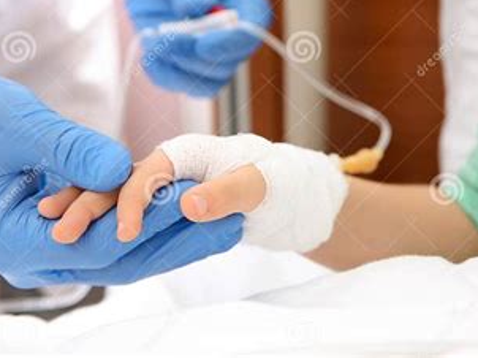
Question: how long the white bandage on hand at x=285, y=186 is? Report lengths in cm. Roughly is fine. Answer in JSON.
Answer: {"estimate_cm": 8}

